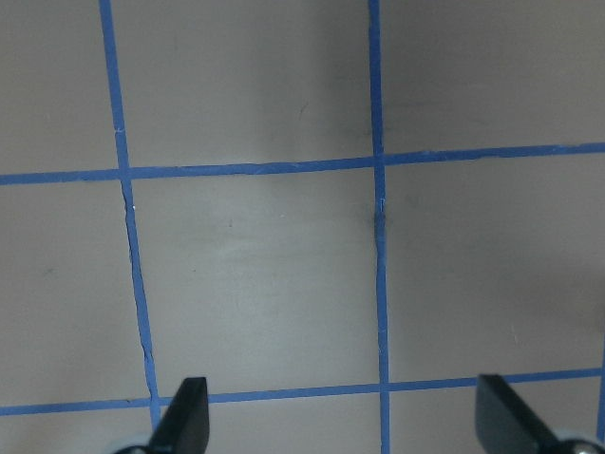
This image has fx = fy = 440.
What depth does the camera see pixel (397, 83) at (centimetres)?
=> 40.9 cm
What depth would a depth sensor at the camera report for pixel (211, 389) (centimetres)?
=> 46.0 cm
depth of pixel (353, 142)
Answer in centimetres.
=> 41.8 cm
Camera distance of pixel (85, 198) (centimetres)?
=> 42.1 cm
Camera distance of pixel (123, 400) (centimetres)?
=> 46.1 cm
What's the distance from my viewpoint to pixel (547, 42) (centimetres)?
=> 40.6 cm
